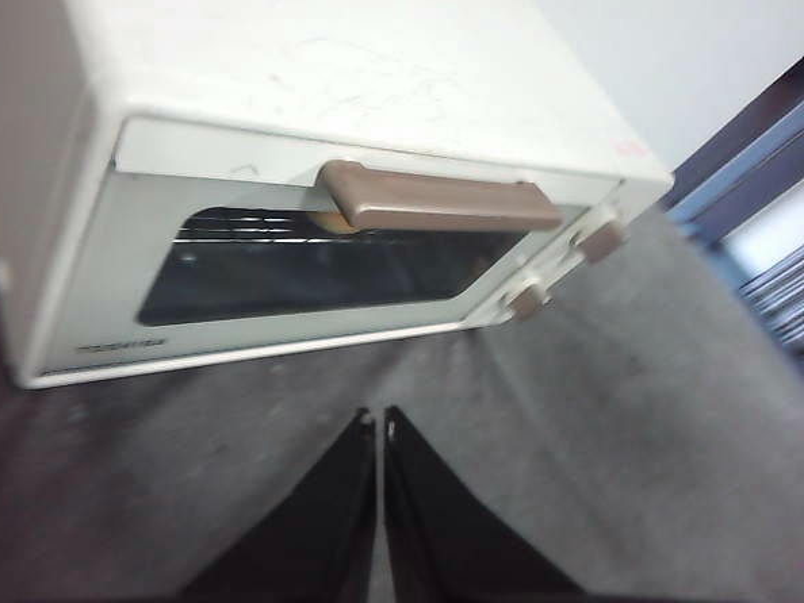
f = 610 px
Using the gripper's own axes, the move from the fingertips to the oven seen at (302, 76) is 29 millimeters to the left, 62 millimeters up and 125 millimeters forward.
